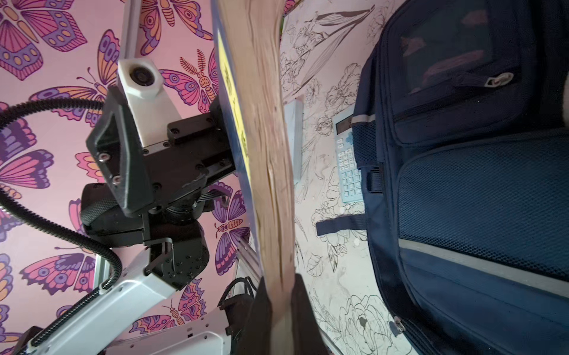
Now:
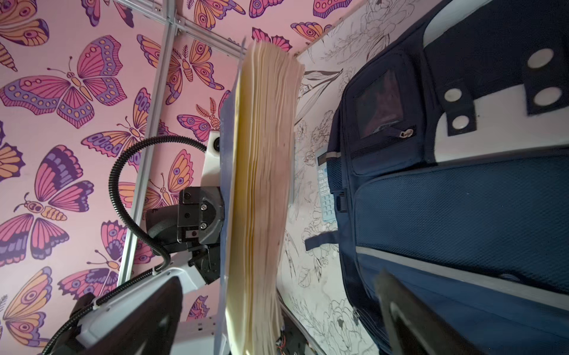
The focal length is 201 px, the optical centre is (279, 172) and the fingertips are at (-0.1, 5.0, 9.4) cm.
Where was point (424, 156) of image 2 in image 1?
[537, 113]
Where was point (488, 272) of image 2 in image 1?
out of view
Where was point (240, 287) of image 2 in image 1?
out of view
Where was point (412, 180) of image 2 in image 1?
[509, 150]
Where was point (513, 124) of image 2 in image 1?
out of view
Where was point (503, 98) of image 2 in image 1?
out of view
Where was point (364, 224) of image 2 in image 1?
[412, 210]
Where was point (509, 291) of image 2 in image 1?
out of view
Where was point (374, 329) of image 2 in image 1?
[429, 349]
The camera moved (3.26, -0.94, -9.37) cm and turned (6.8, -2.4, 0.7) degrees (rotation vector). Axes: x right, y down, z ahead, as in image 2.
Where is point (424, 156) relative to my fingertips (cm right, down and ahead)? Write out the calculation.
Same point in image 1: (537, 113)
Lens distortion: small
Corrected for the turn = (537, 113) rotated by (-6.8, 2.4, -0.7) degrees = (552, 132)
Parallax in x = 552 − 424 = 128 px
Pixels from centre = 552 − 279 = 273 px
Depth = (focal length × move right − pixels from centre × move ahead) ÷ parallax = (201 × 3.26 − 273 × (-9.37)) ÷ 128 = (655.26 − (-2558.01)) ÷ 128 = 3213.27 ÷ 128 = 25.1 cm
Right of the camera ≈ 18.2 cm
Down from the camera ≈ -1.9 cm
From the fingertips = (right, down, depth) − fingertips = (18.2, -1.9, 25.1) − (-0.1, 5.0, 9.4) = (18.3, -6.9, 15.7) cm
Would the fingertips close on that exact spot? no
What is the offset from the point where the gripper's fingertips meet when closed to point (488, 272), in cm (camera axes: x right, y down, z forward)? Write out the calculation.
Same point in image 1: out of view, so can't triangulate
Depth by eye ≈ 18.2 cm
Right of the camera ≈ 19.0 cm
Down from the camera ≈ 8.6 cm
From the fingertips = (right, down, depth) − fingertips = (19.0, 8.6, 18.2) − (-0.1, 5.0, 9.4) = (19.1, 3.6, 8.8) cm
Would the fingertips close on that exact spot? no
